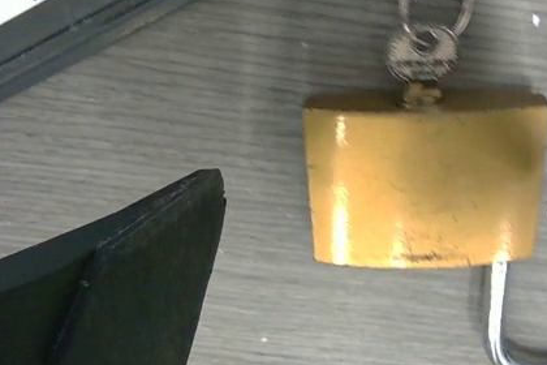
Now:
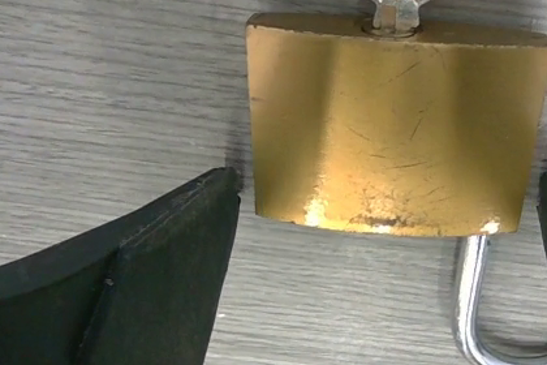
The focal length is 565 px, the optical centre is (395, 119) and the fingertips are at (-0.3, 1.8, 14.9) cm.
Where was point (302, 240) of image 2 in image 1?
[342, 273]
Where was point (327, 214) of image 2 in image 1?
[374, 254]
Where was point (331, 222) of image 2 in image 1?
[378, 261]
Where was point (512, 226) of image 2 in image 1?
[527, 252]
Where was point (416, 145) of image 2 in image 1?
[446, 194]
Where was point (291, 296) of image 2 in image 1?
[327, 321]
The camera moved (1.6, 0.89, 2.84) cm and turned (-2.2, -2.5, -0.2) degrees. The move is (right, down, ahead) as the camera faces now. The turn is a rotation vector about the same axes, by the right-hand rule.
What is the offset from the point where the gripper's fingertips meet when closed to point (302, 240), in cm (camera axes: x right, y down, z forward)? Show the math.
In image 1: (342, 273)
Lens distortion: small
Corrected for the turn = (342, 273) rotated by (2.2, 2.5, 0.2) degrees = (367, 249)
Shift in x = 367 − 302 = 65 px
Pixels from centre = 367 − 395 = -28 px
Depth = (focal length × move right − pixels from centre × move ahead) ÷ shift = (565 × 1.6 − (-28) × 2.84) ÷ 65 = (904 − (-79.52)) ÷ 65 = 983.52 ÷ 65 = 15.1 cm
Right of the camera = (x − centre x) × depth ÷ focal length = (302 − 395) × 15.1 ÷ 565 = -2.5 cm
Down from the camera = (y − centre y) × depth ÷ focal length = (240 − 119) × 15.1 ÷ 565 = 3.2 cm
From the fingertips = (right, down, depth) − fingertips = (-2.5, 3.2, 15.1) − (-0.3, 1.8, 14.9) = (-2.2, 1.4, 0.2) cm
Would the fingertips close on that exact spot? maybe
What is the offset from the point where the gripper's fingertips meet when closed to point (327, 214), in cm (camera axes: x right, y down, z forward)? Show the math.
In image 1: (374, 254)
Lens distortion: small
Corrected for the turn = (374, 254) rotated by (2.2, 2.5, 0.2) degrees = (398, 231)
Shift in x = 398 − 327 = 71 px
Pixels from centre = 398 − 395 = 3 px
Depth = (focal length × move right − pixels from centre × move ahead) ÷ shift = (565 × 1.6 − 3 × 2.84) ÷ 71 = (904 − 8.52) ÷ 71 = 895.48 ÷ 71 = 12.6 cm
Right of the camera = (x − centre x) × depth ÷ focal length = (327 − 395) × 12.6 ÷ 565 = -1.5 cm
Down from the camera = (y − centre y) × depth ÷ focal length = (214 − 119) × 12.6 ÷ 565 = 2.1 cm
From the fingertips = (right, down, depth) − fingertips = (-1.5, 2.1, 12.6) − (-0.3, 1.8, 14.9) = (-1.2, 0.3, -2.3) cm
Would the fingertips close on that exact spot? maybe
